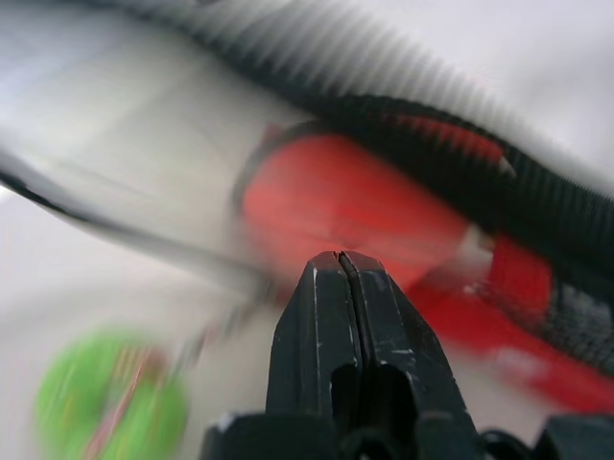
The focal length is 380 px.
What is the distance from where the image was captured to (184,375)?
18.2cm

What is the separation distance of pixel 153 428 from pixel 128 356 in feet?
0.13

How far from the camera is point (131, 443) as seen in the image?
162mm

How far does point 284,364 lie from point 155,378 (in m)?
0.15

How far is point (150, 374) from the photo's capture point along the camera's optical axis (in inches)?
7.19

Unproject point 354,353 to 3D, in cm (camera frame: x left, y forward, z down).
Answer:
(-0.8, 6.1, 1.9)

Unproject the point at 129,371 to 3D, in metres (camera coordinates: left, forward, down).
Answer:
(0.086, 0.184, 0.067)

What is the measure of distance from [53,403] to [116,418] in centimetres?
3.6

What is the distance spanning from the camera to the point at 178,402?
0.17 metres

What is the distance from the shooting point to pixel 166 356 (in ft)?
0.62

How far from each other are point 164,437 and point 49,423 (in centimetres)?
5.9

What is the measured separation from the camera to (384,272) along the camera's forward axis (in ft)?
0.25

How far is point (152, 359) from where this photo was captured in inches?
7.39

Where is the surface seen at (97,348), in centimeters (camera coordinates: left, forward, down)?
(10.7, 19.5, 5.9)

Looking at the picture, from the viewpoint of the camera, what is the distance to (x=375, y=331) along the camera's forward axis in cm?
6.4

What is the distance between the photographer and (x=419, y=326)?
6.7 cm
